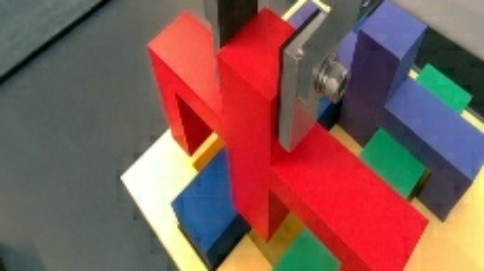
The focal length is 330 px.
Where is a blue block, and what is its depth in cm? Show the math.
Pixel: (206, 212)
Opposite edges: (179, 221), (231, 205)
Size in the image = sqrt((231 - 179)^2 + (221 - 205)^2) = 54 px
Actual size: about 3.5 cm
Depth = focal length * actual size / size in the image = 330 * 3.5 / 54 = 21.4 cm
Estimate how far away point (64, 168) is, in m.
0.336
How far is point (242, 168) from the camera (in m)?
0.177
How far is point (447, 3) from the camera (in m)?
0.064
